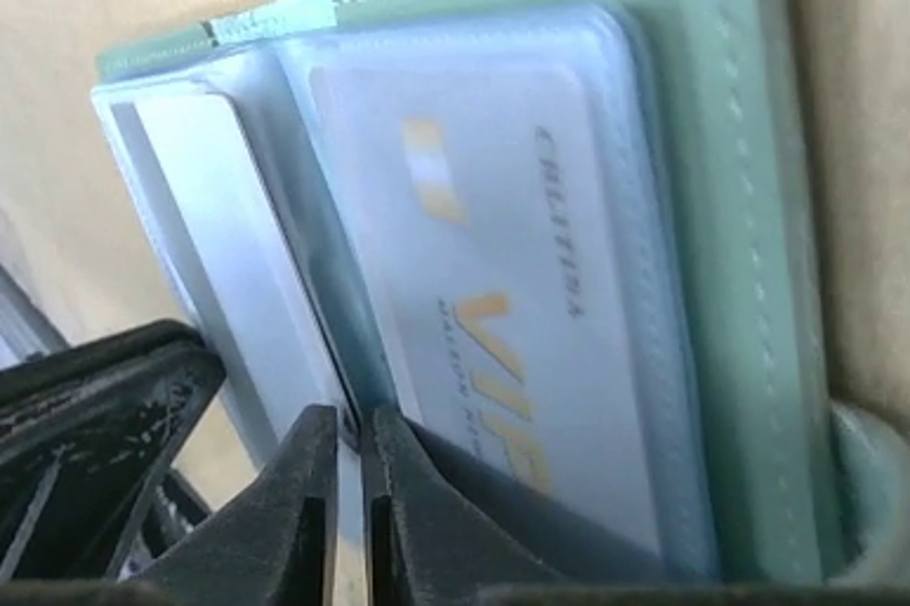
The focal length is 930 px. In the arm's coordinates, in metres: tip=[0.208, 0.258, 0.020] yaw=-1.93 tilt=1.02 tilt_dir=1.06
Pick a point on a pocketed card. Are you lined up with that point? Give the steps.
Pocketed card: pixel (484, 147)
Spot straight below the gripper: (401, 398)
Error right in the image ~ 0.023 m
Error up in the image ~ 0.063 m
Image right, in the arm's axes = (cos(yaw), sin(yaw)) = (cos(-1.93), sin(-1.93)) = (-0.352, -0.936)
Image up, in the arm's axes = (-sin(yaw), cos(yaw)) = (0.936, -0.352)
Move = error right * image right + error up * image up = 0.023 * (-0.352, -0.936) + 0.063 * (0.936, -0.352) = (0.051, -0.044) m
Target = tip + move = (0.208, 0.258) + (0.051, -0.044) = (0.259, 0.214) m
Distance to move = sqrt(0.051**2 + (-0.044)**2) = 0.067 m
Lined up (within 0.02 m)? 0.067 >= 0.02, so no
